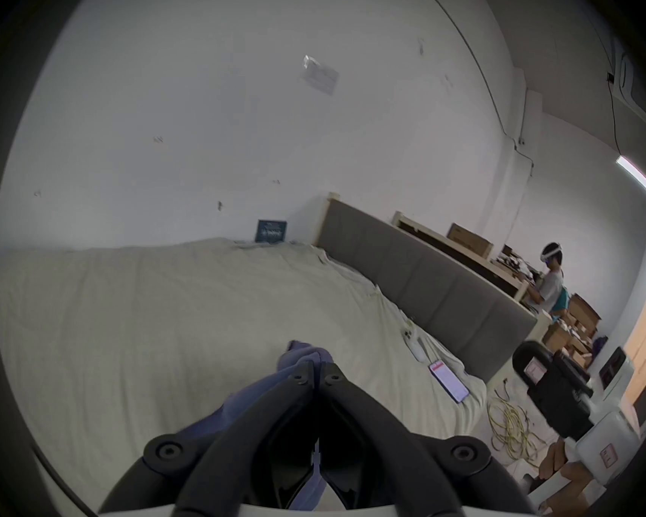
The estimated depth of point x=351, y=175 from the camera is 52.1 inches.
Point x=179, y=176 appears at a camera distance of 29.7 inches.
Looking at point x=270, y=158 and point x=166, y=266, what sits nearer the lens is point x=166, y=266.
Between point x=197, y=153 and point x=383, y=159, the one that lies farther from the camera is point x=383, y=159.
